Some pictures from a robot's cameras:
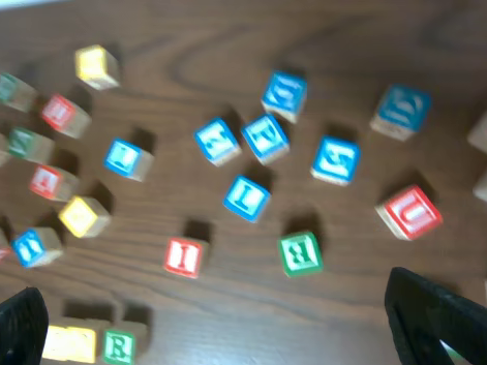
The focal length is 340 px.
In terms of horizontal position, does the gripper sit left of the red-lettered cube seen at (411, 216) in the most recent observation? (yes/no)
yes
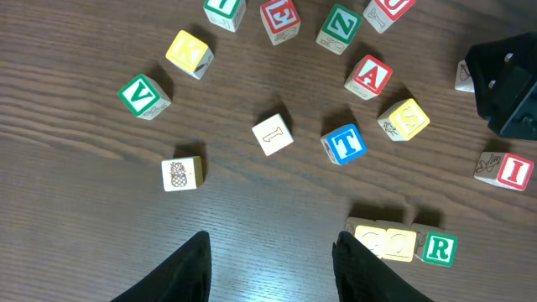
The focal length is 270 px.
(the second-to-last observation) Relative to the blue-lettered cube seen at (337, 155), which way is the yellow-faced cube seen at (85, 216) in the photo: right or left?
left
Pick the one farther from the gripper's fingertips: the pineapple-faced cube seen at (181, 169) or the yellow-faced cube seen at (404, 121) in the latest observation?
the yellow-faced cube
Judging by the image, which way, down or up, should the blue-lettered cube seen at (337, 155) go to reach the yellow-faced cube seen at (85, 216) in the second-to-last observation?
down
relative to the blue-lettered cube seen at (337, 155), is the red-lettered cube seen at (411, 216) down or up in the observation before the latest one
down
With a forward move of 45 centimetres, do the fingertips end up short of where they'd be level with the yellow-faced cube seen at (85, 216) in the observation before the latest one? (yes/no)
no
